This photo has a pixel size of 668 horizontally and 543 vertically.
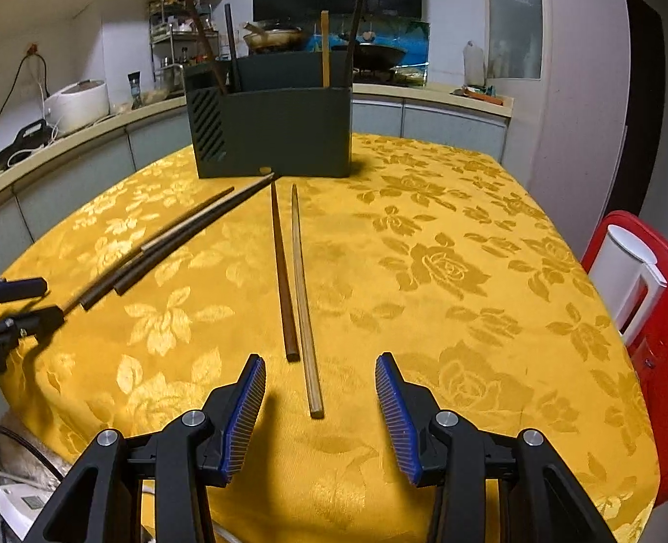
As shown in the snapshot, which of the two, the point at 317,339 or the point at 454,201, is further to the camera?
the point at 454,201

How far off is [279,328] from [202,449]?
0.342ft

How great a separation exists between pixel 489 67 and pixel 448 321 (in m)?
1.554

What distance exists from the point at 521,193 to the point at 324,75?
316 mm

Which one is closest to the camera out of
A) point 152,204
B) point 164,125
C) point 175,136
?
point 152,204

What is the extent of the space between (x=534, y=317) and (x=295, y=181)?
29.4 cm

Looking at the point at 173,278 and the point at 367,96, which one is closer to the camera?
the point at 173,278

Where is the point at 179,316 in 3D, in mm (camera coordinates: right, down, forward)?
(-97, 28, 170)

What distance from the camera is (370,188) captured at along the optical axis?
0.338 m

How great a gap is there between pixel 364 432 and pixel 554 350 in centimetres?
13.6

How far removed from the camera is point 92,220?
0.298 m

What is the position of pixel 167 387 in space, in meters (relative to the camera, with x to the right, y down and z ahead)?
(-0.085, 0.058, 0.129)

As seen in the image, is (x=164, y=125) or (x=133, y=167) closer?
(x=133, y=167)

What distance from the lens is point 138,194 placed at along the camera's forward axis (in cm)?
35.2

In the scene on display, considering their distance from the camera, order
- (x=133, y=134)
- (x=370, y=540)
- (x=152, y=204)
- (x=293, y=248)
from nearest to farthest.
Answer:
(x=370, y=540)
(x=293, y=248)
(x=152, y=204)
(x=133, y=134)

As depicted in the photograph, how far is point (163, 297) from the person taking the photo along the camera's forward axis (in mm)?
183

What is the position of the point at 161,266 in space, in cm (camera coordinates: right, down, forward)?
(-13.8, -0.6, 21.3)

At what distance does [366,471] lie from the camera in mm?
103

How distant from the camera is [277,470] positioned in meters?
0.102

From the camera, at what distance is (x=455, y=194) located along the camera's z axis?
0.339 m

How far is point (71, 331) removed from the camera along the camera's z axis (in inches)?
5.93

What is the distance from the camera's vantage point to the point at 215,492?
0.090 m

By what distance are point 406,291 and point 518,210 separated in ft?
0.793
